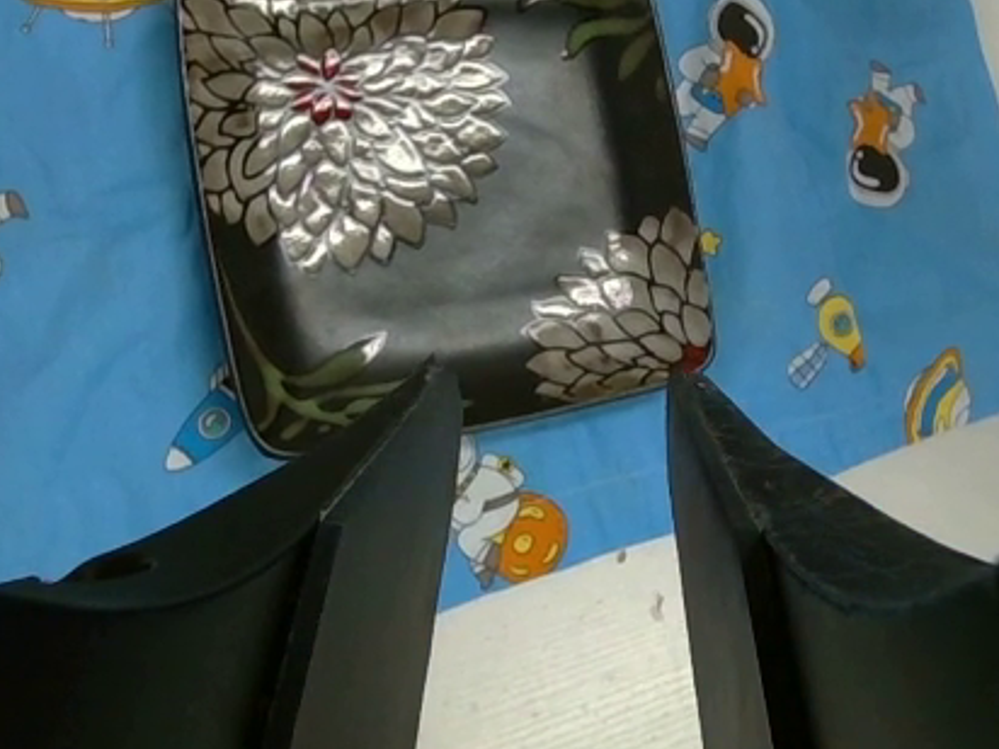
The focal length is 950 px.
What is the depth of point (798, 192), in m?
0.442
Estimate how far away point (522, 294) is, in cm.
38.4
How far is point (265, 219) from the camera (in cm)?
34.9
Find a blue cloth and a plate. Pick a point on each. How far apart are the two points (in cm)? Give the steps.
Blue cloth: pixel (18, 418), depth ≈ 32.6 cm
Plate: pixel (432, 124), depth ≈ 38.0 cm
Gap in the image plane ≈ 17.4 cm
Depth gap = 38.0 - 32.6 = 5.4 cm
Total distance = sqrt(gap in the image plane^2 + depth gap^2) = sqrt(17.4^2 + 5.4^2) = 18.2 cm
